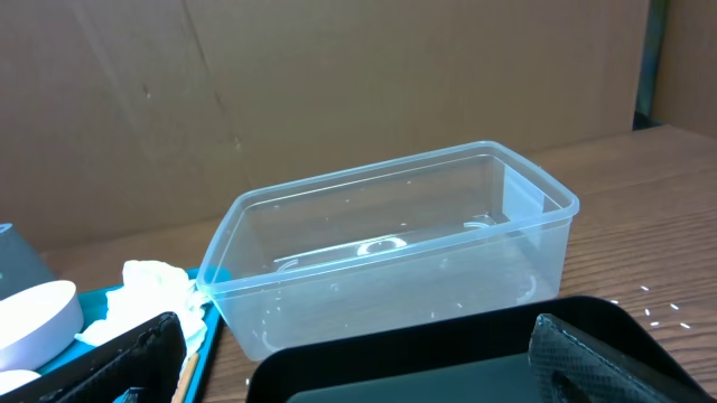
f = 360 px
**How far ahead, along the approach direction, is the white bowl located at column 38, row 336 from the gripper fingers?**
Along where the gripper points, the separation between its tips and the white bowl located at column 38, row 336 is 191 millimetres.

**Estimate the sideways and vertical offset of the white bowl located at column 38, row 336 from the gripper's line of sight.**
Aiming the tool tip at the white bowl located at column 38, row 336 without moving forward requires 311 millimetres to the left and 196 millimetres down.

